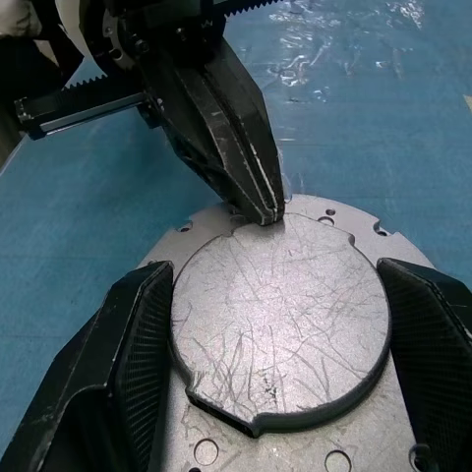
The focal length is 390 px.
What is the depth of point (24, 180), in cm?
21.6
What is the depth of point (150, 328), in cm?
8.0
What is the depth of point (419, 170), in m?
0.197
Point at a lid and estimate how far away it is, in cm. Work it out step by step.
Position in the image: (281, 314)
Endpoints: (176, 356), (384, 293)
Size in pixels = √((384 - 176)² + (356 - 293)²) = 217 px
True size ≈ 5.0 cm
Depth = focal length × true size / size in pixels = 390 × 5.0 / 217 = 9.0 cm
